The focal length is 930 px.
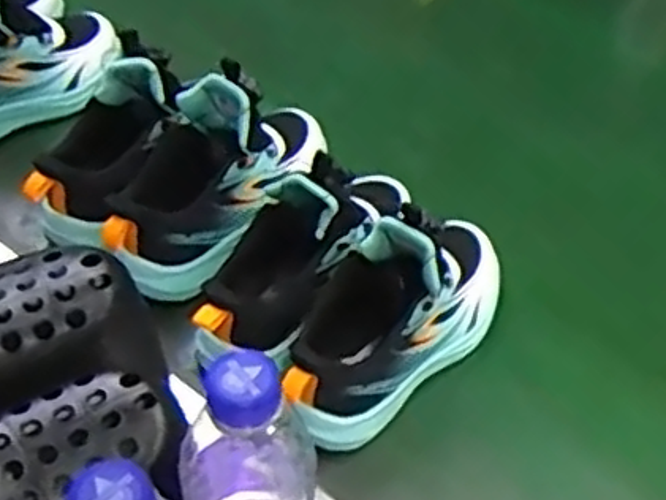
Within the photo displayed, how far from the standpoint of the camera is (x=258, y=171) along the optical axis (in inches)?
27.80

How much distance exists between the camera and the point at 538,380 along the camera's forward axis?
750mm

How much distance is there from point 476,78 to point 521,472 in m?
0.406

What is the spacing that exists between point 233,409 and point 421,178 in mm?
550

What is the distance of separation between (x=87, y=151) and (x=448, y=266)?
0.307 metres

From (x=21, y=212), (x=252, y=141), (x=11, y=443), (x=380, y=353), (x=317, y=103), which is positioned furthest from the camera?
(x=317, y=103)

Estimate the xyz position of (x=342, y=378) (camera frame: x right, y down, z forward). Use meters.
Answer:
(0.006, 0.081, 0.583)

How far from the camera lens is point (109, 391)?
1.563 feet

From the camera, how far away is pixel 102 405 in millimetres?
473

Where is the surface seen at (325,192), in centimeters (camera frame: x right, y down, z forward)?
(-0.5, -3.8, 61.4)

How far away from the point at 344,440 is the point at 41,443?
0.224 m

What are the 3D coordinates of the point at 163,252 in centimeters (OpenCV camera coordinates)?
(-12.2, 0.2, 67.9)

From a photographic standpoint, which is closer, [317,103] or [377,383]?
[377,383]

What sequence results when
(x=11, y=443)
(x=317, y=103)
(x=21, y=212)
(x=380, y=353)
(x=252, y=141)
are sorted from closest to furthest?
(x=11, y=443) → (x=380, y=353) → (x=252, y=141) → (x=21, y=212) → (x=317, y=103)

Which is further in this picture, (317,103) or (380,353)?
(317,103)

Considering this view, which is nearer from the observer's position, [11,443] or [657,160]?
[11,443]

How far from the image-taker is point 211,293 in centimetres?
59.8

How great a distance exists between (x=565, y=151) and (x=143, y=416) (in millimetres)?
567

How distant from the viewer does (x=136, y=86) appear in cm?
69.7

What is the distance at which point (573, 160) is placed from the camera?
0.900m

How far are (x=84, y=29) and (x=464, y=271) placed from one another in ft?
1.385

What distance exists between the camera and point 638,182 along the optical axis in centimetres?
89.3

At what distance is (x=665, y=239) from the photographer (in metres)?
0.872
